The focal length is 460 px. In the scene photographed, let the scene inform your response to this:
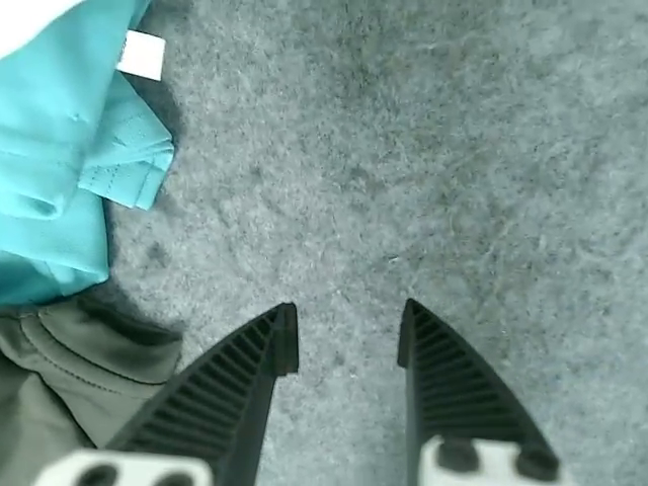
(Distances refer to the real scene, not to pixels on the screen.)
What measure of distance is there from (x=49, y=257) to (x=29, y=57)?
84 millimetres

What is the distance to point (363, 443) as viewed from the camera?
24.5 centimetres

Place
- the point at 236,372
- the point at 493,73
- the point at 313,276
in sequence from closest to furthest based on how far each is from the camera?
the point at 236,372 < the point at 493,73 < the point at 313,276

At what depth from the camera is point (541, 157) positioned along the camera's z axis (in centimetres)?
19.6

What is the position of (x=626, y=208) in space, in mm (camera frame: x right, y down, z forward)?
(134, -16, 202)

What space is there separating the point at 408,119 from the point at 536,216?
0.236 feet

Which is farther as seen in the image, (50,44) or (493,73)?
(493,73)

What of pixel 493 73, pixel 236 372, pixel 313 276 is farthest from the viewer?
pixel 313 276

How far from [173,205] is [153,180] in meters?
0.015

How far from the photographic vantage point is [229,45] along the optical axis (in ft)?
0.600

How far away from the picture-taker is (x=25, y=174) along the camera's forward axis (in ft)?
0.454

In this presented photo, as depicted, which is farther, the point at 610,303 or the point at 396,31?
the point at 610,303

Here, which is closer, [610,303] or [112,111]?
[112,111]

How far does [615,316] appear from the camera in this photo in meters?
0.220

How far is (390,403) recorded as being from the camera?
23.6 centimetres

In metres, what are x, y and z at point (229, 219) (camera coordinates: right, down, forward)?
(-0.042, -0.011, 0.205)

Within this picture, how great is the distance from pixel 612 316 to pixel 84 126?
0.238 m

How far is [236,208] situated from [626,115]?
0.554ft

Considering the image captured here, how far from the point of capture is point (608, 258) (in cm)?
21.0

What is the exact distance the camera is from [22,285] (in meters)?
0.201

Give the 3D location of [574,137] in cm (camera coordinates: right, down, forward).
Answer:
(10.5, -4.5, 19.3)

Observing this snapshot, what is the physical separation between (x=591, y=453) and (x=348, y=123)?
0.219 meters

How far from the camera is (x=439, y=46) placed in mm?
182
